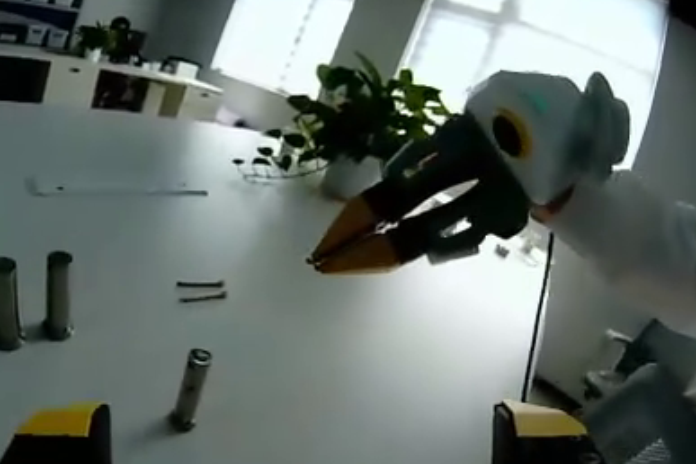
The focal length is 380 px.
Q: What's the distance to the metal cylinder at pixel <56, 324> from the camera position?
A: Approx. 232 mm.
